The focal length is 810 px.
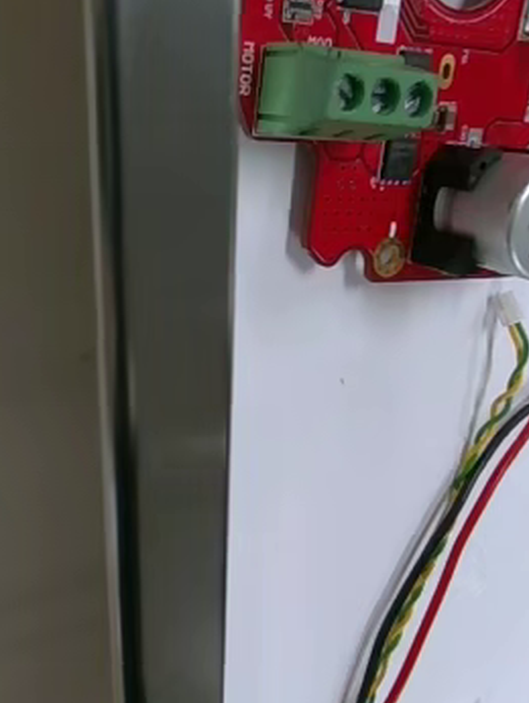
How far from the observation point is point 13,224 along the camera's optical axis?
111 mm

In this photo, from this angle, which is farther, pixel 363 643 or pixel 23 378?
pixel 363 643

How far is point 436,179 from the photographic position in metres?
0.158

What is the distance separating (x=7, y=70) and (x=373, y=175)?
0.071 metres

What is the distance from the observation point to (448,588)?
0.731 ft

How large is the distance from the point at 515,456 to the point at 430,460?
0.034m

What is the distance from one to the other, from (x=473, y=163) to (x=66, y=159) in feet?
0.253

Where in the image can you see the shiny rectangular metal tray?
(163, 261)

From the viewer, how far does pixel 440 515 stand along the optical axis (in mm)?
207

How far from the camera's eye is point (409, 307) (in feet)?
0.571

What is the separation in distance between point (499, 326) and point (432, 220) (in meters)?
0.047

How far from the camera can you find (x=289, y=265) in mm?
150

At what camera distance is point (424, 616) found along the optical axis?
0.719 feet

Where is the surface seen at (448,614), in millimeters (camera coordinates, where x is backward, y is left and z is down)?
(-228, -52, 74)

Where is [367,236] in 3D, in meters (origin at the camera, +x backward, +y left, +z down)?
(-0.155, -0.019, -0.021)

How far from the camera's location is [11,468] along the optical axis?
0.123 m

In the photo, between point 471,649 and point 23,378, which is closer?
point 23,378
